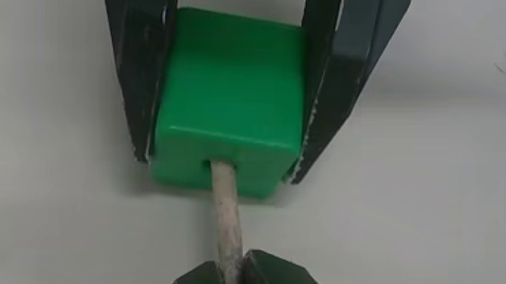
1. What gripper opening do I need for the dark green cube at (231, 104) in cm? Return JSON.
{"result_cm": 2.8}
2. Tell me the distance from the camera to the dark green cube at (231, 104). I need it in cm. Return JSON.
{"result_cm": 10.5}
